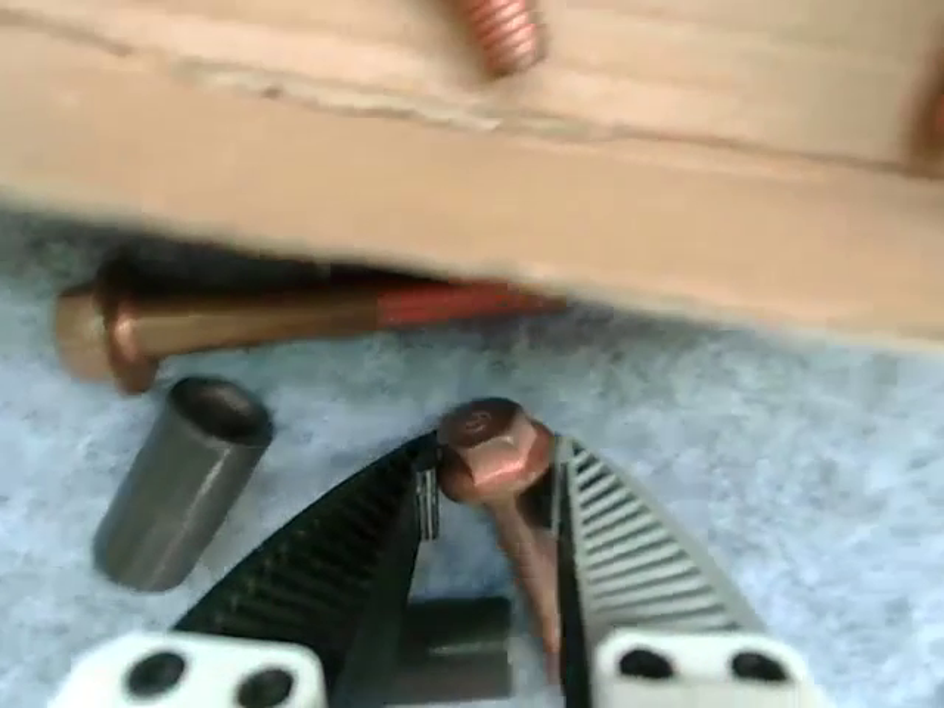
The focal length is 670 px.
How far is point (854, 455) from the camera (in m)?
0.121
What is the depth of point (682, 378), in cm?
11.8
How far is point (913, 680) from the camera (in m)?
0.142
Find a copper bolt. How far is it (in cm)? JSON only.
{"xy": [502, 488], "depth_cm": 10.7}
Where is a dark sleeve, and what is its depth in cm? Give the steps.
Location: (185, 478)
Edges: (130, 587), (237, 383)
Size in the image = √((237 − 130)² + (587 − 383)²) = 230 px
Real size ≈ 4.1 cm
Distance = focal length × real size / size in the image = 670 × 4.1 / 230 = 11.9 cm
